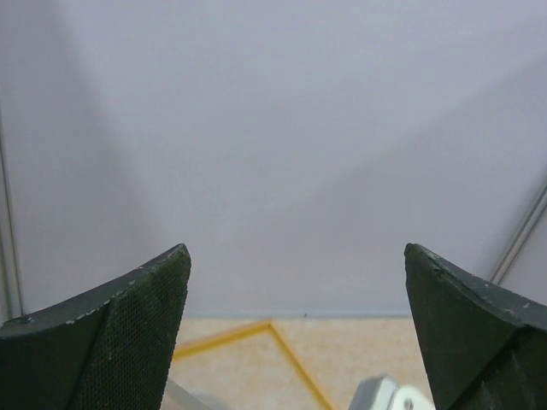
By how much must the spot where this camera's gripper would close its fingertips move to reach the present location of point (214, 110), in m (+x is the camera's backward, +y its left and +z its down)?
(-0.525, 0.114, -0.189)

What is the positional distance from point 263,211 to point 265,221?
0.026 m

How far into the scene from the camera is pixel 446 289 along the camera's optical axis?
10.3 cm

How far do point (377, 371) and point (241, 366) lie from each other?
311 millimetres

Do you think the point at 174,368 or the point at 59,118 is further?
the point at 174,368

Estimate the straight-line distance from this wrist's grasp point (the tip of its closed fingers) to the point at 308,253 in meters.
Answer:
0.734

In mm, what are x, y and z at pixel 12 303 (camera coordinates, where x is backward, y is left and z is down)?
(-765, 520, 197)

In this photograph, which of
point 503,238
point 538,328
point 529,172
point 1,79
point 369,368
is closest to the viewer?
point 538,328

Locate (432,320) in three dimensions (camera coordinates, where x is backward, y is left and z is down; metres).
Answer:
(-0.114, -0.051, 0.037)

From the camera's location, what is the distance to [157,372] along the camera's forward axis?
0.116 meters

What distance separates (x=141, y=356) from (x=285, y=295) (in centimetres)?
84.2

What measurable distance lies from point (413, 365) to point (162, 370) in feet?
2.934

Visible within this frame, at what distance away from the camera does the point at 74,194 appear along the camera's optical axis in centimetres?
70.0

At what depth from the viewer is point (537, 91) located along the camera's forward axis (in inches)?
30.55

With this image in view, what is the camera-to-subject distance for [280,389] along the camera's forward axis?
74.4cm

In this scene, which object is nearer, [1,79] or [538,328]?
[538,328]

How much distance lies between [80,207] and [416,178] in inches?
27.72

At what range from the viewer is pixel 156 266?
12.1 centimetres

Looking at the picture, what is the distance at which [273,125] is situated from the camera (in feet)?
2.319

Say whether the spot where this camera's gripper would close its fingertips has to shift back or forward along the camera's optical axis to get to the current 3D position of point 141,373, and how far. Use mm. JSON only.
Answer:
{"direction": "back", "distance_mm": 44}

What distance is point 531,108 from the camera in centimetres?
79.5

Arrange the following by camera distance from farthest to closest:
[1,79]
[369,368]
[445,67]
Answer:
[369,368] → [445,67] → [1,79]

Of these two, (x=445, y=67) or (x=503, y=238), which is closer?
(x=445, y=67)

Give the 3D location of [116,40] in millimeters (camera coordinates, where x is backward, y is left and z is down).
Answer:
(-592, 245, -258)

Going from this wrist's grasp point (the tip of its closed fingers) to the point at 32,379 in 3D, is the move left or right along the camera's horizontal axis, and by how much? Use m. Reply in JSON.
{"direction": "left", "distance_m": 0.050}

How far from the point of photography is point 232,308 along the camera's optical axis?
0.910 m

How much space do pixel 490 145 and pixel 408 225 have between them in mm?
265
